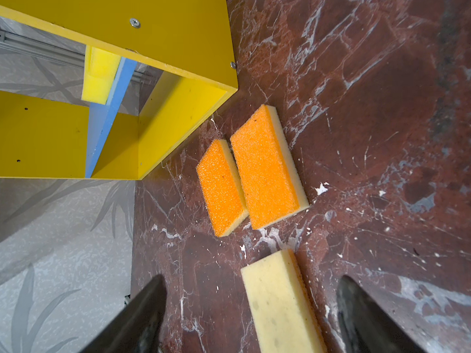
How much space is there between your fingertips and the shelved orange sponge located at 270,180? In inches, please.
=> 5.6 in
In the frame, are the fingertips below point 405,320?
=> No
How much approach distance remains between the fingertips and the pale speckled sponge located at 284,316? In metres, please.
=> 0.059 m
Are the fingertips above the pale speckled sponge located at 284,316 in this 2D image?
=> Yes
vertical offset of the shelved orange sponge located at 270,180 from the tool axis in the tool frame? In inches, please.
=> 1.4 in down
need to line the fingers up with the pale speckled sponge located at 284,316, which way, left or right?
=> Right
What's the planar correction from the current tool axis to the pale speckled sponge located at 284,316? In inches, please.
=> 1.4 in right; 5.0 in down
